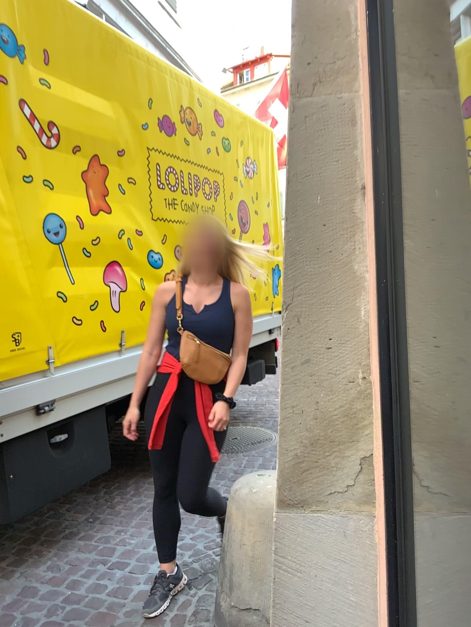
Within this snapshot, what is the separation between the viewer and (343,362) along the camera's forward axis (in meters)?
1.14

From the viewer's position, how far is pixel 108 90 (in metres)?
2.88

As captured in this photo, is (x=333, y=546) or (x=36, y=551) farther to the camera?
(x=36, y=551)

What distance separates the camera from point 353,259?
1.14m

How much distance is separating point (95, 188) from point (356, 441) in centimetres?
214

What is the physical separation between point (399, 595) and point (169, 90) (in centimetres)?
327

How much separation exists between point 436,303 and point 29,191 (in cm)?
193

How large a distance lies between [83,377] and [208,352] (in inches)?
35.7

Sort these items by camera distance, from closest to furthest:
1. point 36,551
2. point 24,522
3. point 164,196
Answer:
point 36,551
point 24,522
point 164,196

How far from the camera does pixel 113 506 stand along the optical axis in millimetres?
3055

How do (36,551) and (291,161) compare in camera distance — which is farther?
(36,551)

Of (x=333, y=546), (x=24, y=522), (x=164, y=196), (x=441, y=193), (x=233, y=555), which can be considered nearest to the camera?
(x=441, y=193)

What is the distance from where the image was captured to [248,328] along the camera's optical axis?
2.19m

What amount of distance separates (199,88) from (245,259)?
88.1 inches

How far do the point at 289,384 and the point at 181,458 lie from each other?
110 centimetres

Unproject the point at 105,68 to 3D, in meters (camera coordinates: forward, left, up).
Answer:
(2.85, 0.71, 1.33)

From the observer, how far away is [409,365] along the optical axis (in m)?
1.06

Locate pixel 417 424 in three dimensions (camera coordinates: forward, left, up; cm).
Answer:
(107, -37, -23)

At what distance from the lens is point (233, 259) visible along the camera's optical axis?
2162 mm

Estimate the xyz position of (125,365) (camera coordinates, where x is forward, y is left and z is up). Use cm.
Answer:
(302, 64, -31)

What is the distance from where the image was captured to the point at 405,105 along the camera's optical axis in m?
1.10

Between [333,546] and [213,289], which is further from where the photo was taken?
[213,289]

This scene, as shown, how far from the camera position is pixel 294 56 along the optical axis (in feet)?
3.84
